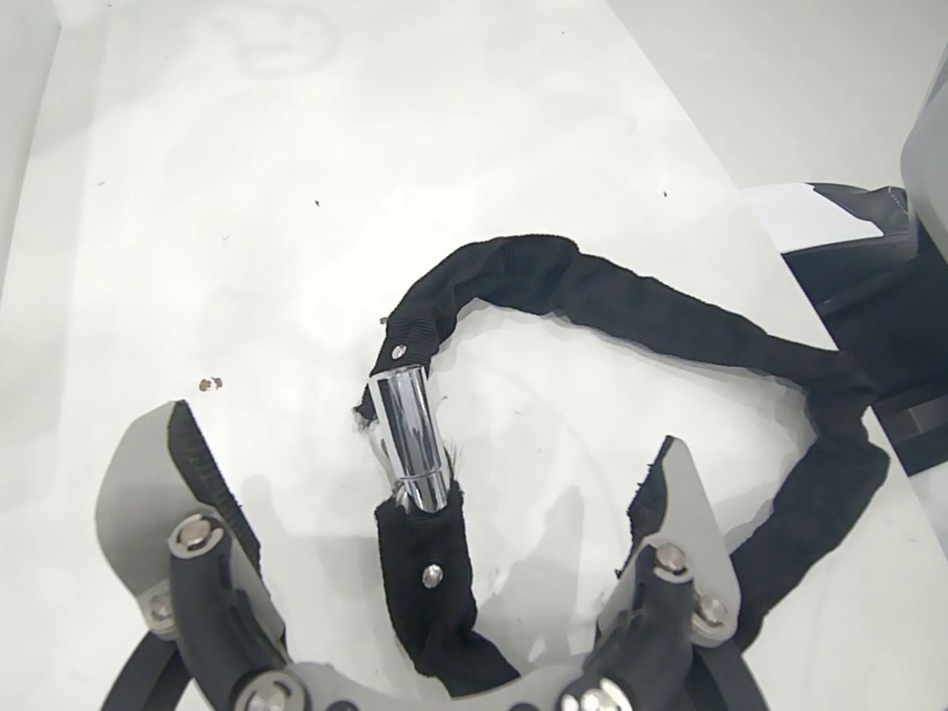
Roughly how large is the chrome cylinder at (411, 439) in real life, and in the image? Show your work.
Real span ≈ 4.7 cm
Edge pixels: (394, 369), (429, 512)
Apparent span = sqrt((429 - 394)^2 + (512 - 369)^2) = 147 px
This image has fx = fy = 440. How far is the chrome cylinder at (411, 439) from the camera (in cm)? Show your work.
Distance = focal length * real span / apparent span = 440 * 4.7 / 147 = 14.1 cm
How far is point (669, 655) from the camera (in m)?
0.07
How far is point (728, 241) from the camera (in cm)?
22.1
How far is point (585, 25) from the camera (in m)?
0.28
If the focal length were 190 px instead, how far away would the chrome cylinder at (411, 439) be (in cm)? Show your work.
Distance = focal length * real span / apparent span = 190 * 4.7 / 147 = 6.1 cm
